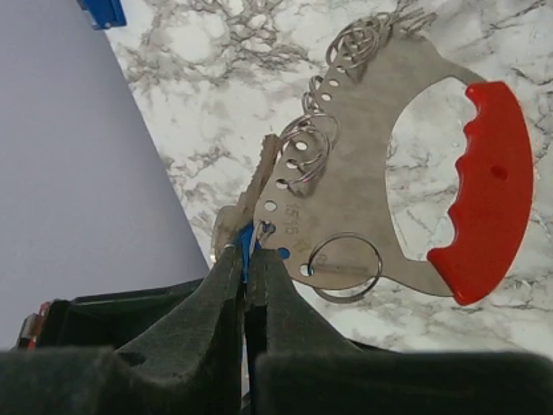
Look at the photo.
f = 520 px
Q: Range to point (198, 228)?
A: 733 mm.
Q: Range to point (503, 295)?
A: 377 mm.
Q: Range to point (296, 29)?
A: 411 mm.
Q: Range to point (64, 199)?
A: 688 mm.
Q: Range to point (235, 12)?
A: 458 mm.
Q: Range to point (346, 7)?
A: 363 mm.
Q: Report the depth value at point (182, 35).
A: 539 mm.
